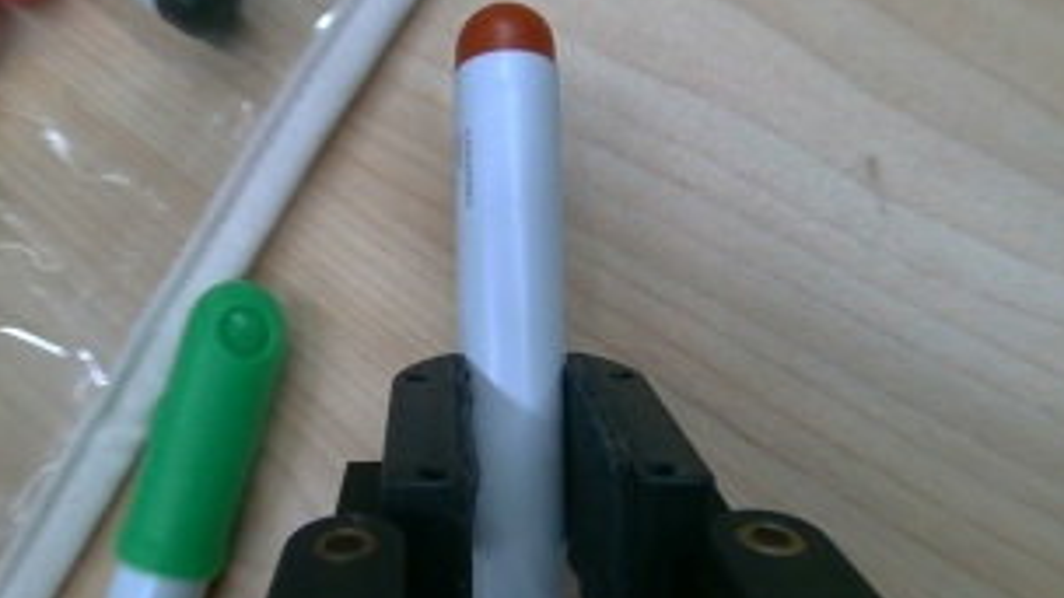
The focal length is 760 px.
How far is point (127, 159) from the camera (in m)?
0.142
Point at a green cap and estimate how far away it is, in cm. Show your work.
Position in the image: (211, 410)
Edges: (163, 576), (250, 284)
Size in the image = sqrt((250 - 163)^2 + (576 - 284)^2) = 305 px
Real size ≈ 4.7 cm
Depth = focal length * real size / size in the image = 760 * 4.7 / 305 = 11.7 cm
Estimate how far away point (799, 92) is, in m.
0.125
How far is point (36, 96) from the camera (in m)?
0.147
